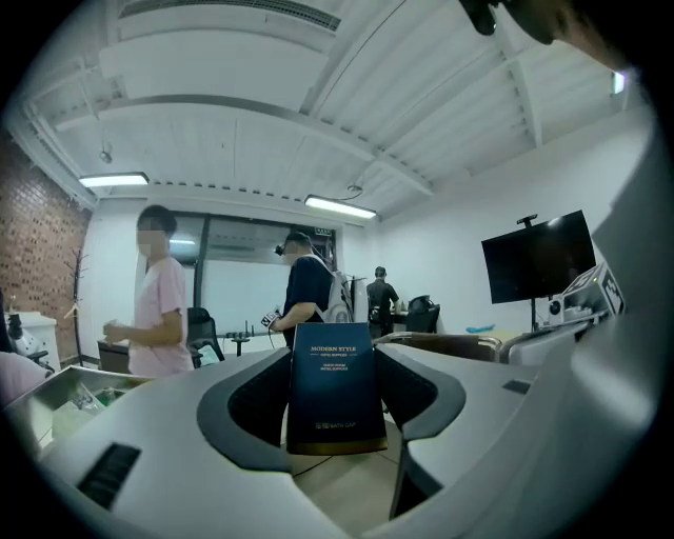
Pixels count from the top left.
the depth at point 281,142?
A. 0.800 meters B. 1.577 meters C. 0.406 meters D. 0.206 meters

B

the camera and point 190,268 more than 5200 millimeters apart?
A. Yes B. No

B

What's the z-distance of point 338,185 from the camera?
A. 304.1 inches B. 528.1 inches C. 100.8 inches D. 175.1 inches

C

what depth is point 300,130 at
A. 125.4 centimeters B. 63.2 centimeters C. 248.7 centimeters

A

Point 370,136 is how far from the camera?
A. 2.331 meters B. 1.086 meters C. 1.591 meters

C

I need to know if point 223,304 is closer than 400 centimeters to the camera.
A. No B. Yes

B

